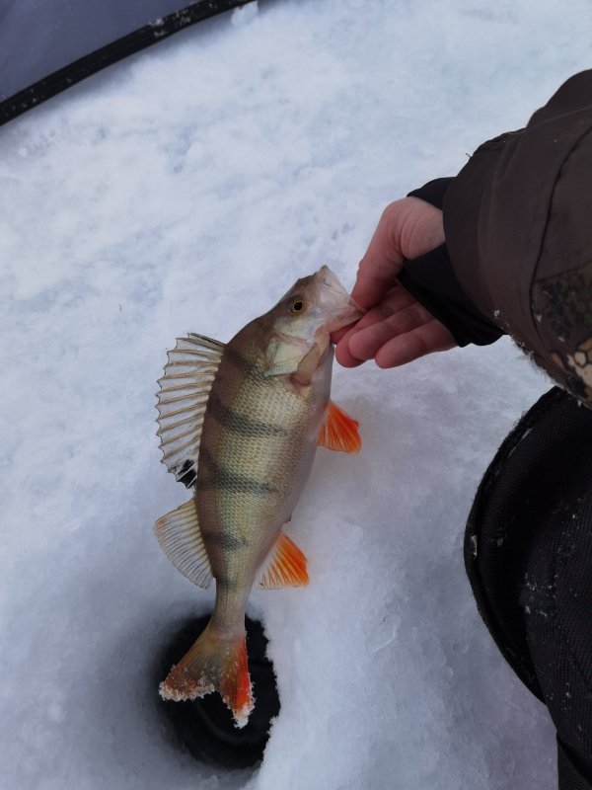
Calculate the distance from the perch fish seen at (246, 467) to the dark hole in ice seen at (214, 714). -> around 215 mm
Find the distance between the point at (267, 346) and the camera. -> around 647 mm
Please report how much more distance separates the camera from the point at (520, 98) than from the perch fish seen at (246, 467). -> around 255 mm
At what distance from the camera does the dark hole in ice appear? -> around 730 mm
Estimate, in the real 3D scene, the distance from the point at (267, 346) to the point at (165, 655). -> around 265 mm
